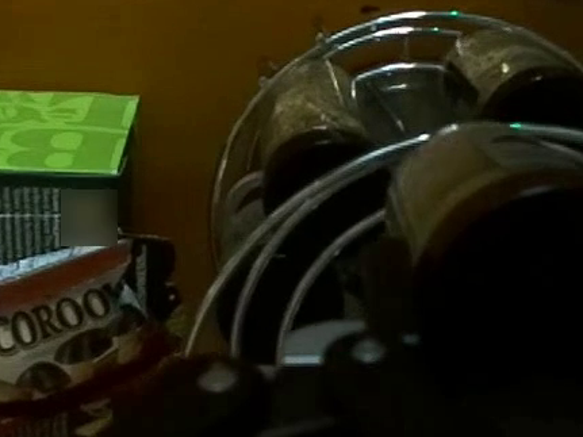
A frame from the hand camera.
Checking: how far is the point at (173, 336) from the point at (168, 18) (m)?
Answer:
~0.13 metres
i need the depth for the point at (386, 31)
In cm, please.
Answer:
~40 centimetres
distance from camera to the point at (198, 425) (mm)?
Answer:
~110 millimetres
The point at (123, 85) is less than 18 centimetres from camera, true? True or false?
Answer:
false
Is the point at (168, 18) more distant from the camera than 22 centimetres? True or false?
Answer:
true
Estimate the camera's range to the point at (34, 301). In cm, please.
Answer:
~34 centimetres
